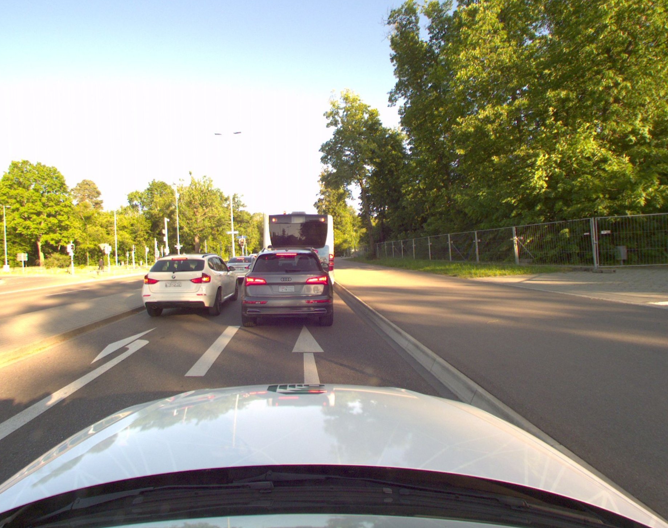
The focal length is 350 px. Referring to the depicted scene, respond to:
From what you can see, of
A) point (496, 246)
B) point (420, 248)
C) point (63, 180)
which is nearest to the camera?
point (496, 246)

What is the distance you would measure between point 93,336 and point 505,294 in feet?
31.6

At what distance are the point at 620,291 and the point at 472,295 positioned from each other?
3.30 meters

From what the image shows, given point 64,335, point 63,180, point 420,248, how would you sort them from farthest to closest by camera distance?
point 63,180 → point 420,248 → point 64,335

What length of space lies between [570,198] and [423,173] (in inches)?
526

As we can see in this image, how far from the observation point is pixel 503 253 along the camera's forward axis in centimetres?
2163

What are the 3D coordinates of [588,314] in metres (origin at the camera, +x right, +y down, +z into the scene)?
(4.40, 0.86, 6.81)

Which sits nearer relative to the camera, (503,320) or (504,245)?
(503,320)

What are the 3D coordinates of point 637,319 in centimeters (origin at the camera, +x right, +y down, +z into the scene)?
(481, 86, 635)

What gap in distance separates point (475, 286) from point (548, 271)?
524 centimetres

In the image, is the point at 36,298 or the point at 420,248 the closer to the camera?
the point at 36,298

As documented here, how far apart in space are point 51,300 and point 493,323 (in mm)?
13982

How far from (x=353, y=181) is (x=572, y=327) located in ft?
119

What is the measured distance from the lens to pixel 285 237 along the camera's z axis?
12.3m

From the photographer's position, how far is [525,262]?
17317 mm

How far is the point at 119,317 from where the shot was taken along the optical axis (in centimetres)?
794

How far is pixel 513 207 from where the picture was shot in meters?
19.1

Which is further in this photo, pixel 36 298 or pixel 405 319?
pixel 36 298

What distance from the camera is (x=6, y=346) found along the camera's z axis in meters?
5.02

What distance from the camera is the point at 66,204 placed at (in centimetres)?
6318

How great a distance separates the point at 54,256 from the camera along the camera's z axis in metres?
62.0

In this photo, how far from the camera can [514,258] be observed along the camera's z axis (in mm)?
18737

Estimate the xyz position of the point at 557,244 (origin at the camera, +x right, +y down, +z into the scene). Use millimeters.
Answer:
(10052, -935, 17422)
